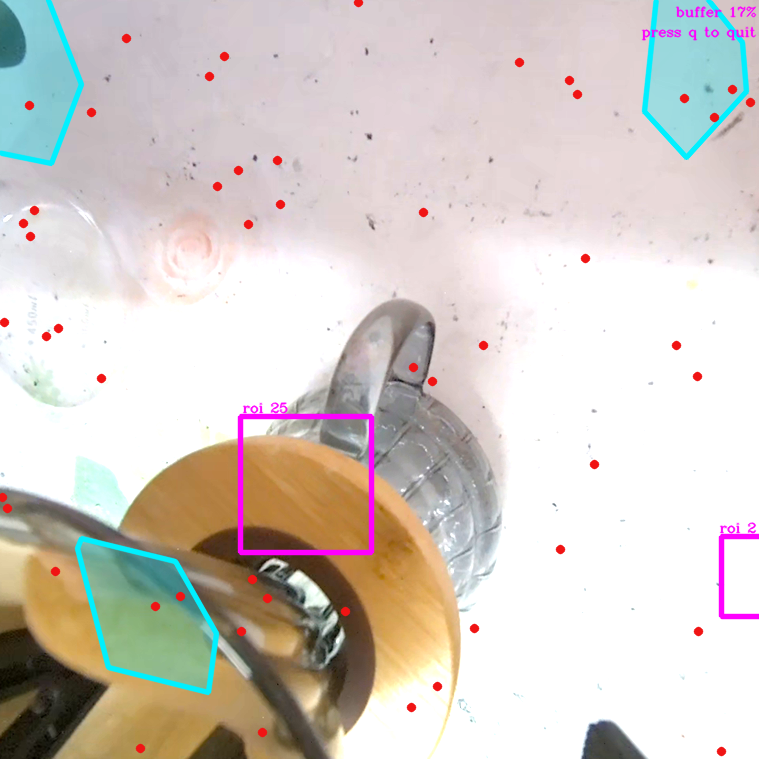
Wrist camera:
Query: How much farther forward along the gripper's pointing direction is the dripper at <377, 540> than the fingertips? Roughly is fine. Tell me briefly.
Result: The dripper at <377, 540>: 41 millimetres.
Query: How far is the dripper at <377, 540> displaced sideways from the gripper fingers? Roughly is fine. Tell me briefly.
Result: Something like 7 millimetres left.
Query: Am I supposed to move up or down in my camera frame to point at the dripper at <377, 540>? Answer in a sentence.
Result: I'd say up.
